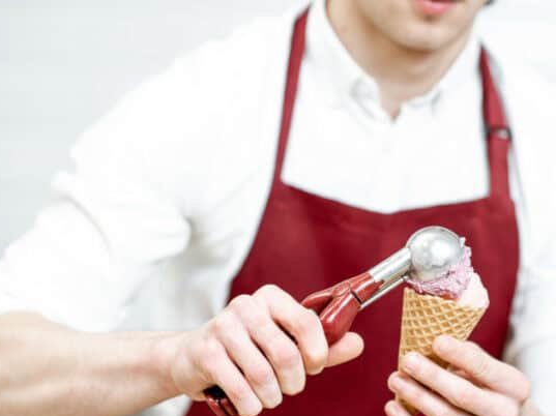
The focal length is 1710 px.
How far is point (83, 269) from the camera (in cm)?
149.9
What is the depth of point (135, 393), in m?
1.36
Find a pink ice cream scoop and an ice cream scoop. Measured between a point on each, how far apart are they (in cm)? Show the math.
Pink ice cream scoop: pixel (448, 280), depth ~ 124.4 cm
Ice cream scoop: pixel (368, 290), depth ~ 120.6 cm
Difference across the image ~ 5.8 cm
Depth difference = 124.4 - 120.6 = 3.8 cm
Total distance = sqrt(difference across the image**2 + depth difference**2) = sqrt(5.8**2 + 3.8**2) = 6.9 cm
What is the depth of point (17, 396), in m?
1.43
